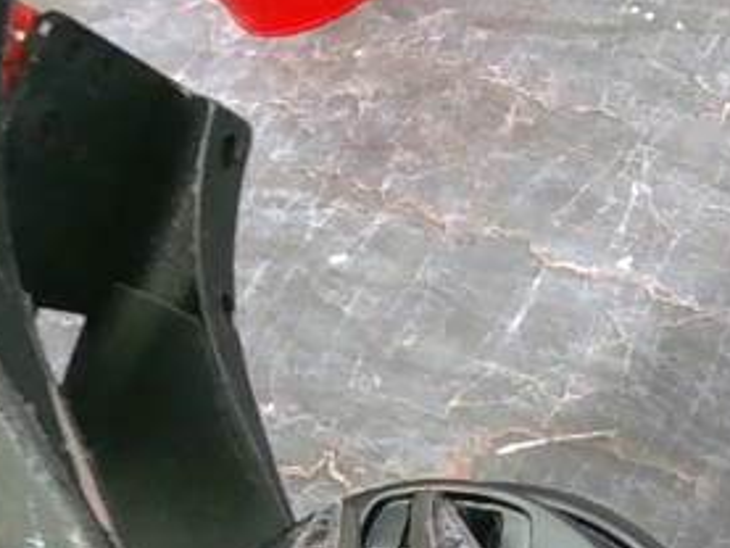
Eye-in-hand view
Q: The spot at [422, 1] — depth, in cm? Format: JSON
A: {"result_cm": 46.1}
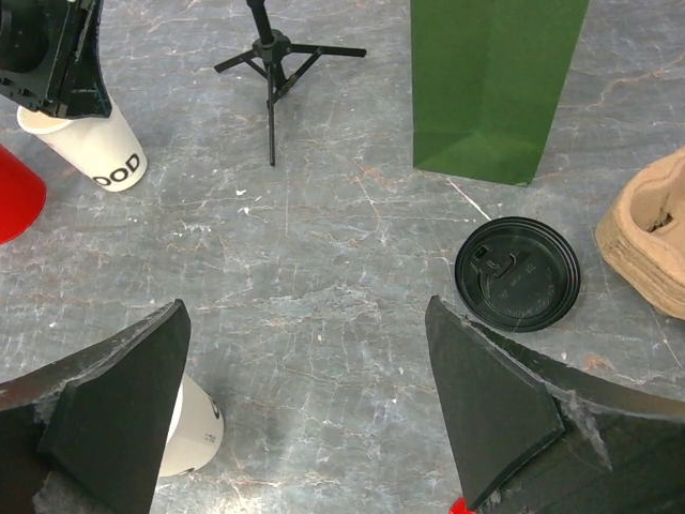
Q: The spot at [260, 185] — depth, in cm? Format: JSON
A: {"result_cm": 48.1}
